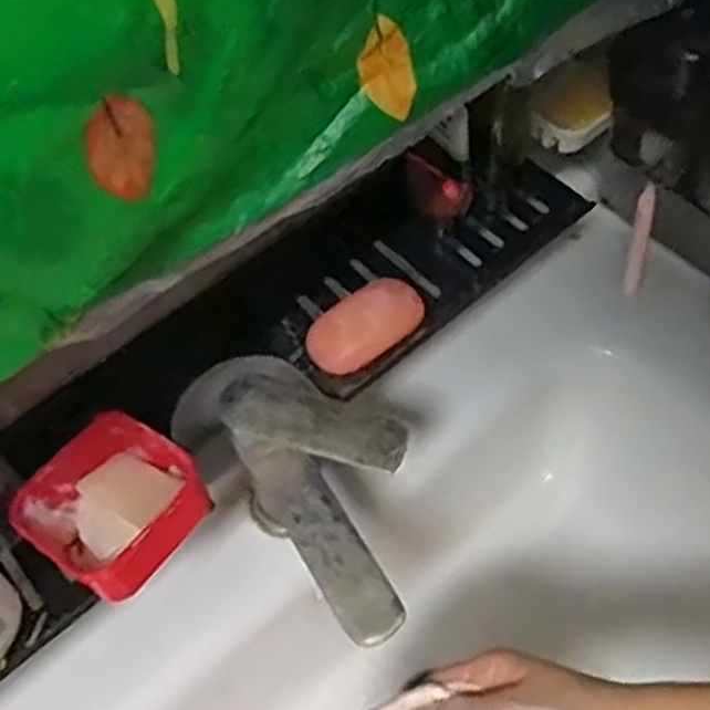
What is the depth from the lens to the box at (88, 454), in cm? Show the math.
Edges: (176, 444), (59, 571)
Actual size across the view ≈ 10.1 cm
Size in the image = √((176 - 59)² + (571 - 444)²) = 173 px
Focal length ≈ 880 px
Depth = focal length · actual size / size in the image = 880 · 10.1 / 173 = 51.4 cm
